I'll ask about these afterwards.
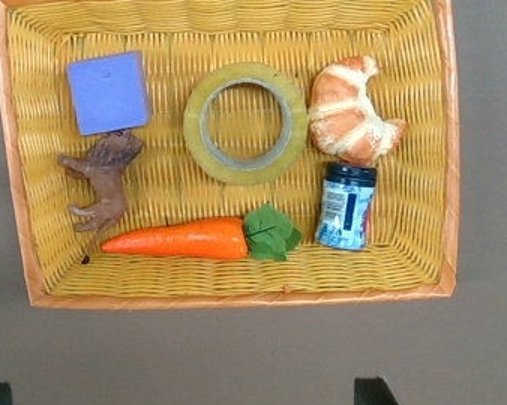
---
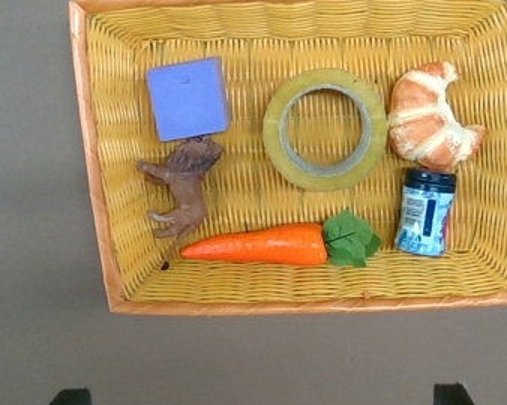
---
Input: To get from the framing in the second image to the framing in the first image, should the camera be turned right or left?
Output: Right.
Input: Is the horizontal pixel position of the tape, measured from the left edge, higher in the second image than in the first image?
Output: Yes.
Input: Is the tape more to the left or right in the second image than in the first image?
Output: Right.
